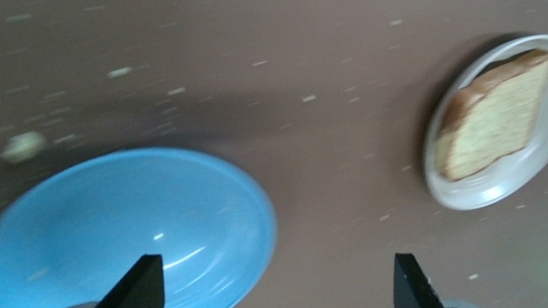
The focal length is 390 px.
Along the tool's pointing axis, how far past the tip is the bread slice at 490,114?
Approximately 19.4 cm

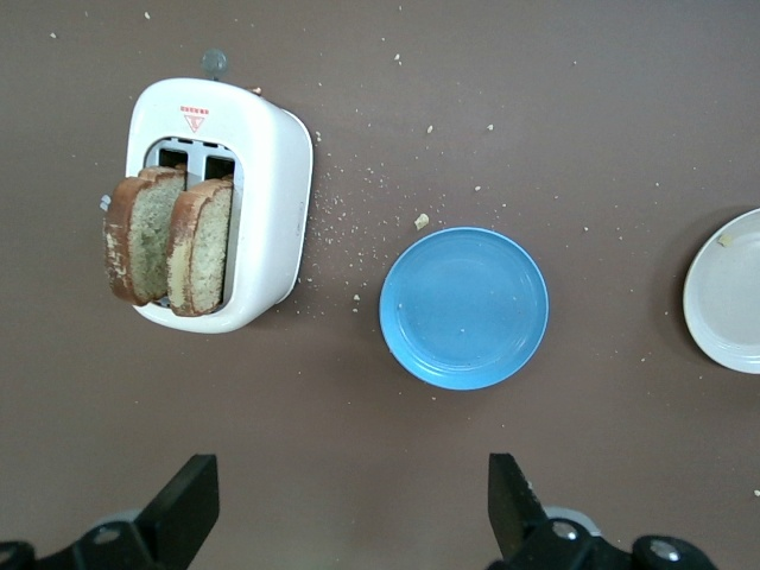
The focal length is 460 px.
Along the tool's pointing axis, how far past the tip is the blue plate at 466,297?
Approximately 39.7 cm

